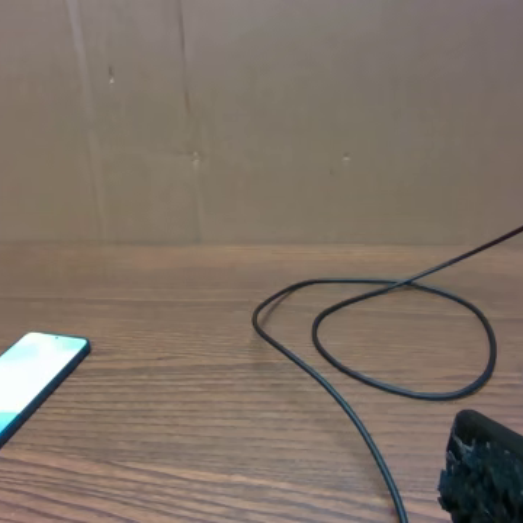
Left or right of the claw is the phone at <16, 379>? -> Going by the photo, left.
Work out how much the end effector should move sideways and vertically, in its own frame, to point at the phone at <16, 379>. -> The gripper should go 17.7 cm to the left and 19.0 cm down.
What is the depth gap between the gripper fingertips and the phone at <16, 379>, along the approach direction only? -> Around 25.1 cm to go.
